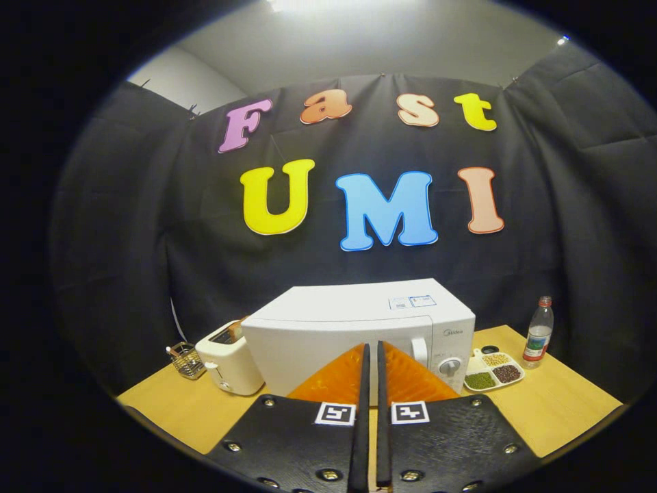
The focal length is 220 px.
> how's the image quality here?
fairly clear, with fisheye distortion and dark corners
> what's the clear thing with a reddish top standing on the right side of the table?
it's a plastic bottle.
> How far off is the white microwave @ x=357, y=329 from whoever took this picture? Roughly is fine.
~0.30 m
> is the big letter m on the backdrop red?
no, the big m is blue.
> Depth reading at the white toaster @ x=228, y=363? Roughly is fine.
~0.38 m
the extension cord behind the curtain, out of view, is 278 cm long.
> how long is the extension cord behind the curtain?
the extension cord is 278 cm long.
